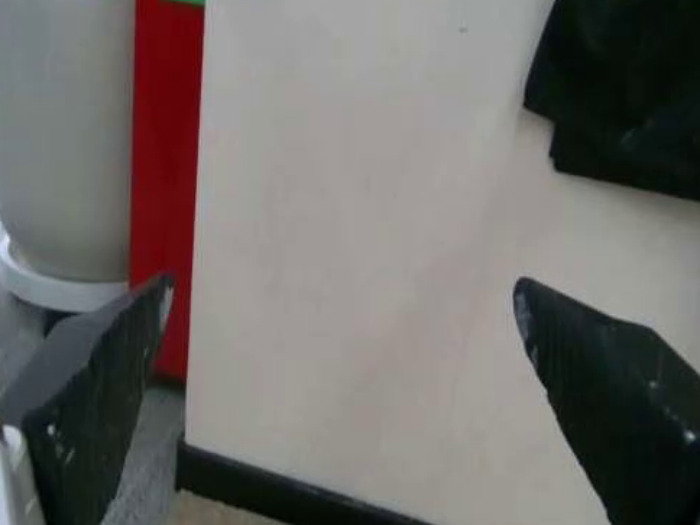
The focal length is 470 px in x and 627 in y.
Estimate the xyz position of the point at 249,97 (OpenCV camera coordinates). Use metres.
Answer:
(-0.113, -0.138, 0.524)

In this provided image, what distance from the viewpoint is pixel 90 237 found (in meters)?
0.810

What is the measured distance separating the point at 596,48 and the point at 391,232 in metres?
0.226

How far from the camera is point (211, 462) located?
0.617 metres

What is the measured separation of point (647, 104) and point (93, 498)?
0.499 meters

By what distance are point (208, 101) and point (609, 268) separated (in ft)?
1.481

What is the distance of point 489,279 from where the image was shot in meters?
0.531

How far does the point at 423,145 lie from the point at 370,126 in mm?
57

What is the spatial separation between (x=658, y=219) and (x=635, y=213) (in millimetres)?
22

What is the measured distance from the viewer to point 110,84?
0.748m

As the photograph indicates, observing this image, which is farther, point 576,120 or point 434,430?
point 434,430

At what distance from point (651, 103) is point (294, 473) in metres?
0.493

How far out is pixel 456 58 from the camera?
49.1cm

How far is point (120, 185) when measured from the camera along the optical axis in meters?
0.800

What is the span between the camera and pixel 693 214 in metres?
0.495

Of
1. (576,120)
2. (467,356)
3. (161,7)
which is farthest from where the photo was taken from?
(161,7)

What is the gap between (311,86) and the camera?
513 millimetres

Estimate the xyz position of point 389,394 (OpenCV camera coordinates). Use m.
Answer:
(0.047, 0.120, 0.572)

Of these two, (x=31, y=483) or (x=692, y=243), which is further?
(x=692, y=243)

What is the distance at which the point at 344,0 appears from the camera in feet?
1.616

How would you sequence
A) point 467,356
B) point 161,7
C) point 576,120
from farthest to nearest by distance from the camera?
point 161,7 → point 467,356 → point 576,120

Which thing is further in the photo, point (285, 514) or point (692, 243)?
point (285, 514)

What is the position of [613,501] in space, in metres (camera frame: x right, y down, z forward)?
(0.053, 0.036, 0.098)
